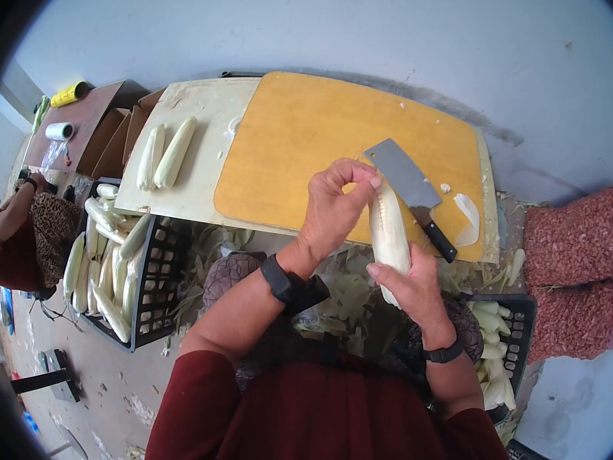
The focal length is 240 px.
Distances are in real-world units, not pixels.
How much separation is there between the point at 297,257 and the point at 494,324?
647mm

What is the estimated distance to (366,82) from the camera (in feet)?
1.705

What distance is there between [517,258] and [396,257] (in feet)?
2.806

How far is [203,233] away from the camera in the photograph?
73.8cm

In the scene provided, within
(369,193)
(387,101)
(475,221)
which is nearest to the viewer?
(369,193)

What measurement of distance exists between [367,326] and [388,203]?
0.542 m

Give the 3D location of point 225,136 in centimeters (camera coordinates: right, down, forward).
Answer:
(-18.2, -20.6, 47.4)

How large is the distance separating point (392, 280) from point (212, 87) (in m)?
0.626

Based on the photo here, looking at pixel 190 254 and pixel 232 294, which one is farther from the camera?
pixel 190 254

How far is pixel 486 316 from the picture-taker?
499mm

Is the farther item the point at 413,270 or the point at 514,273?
the point at 514,273

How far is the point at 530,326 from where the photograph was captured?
0.415m

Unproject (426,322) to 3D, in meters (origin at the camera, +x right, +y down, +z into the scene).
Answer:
(0.149, 0.118, 0.253)

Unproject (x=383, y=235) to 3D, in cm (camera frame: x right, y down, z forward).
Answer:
(9.2, 0.7, 27.4)

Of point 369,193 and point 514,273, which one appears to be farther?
point 514,273

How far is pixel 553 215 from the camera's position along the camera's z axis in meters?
0.528

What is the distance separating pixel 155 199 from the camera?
44.9 centimetres

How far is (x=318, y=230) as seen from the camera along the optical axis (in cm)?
24.4

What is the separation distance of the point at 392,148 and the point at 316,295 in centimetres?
35.1

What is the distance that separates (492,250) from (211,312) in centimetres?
59.2

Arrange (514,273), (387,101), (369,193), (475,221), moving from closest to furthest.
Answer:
1. (369,193)
2. (475,221)
3. (387,101)
4. (514,273)

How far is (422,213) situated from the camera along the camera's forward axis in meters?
0.422

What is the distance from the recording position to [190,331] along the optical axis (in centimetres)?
24.9
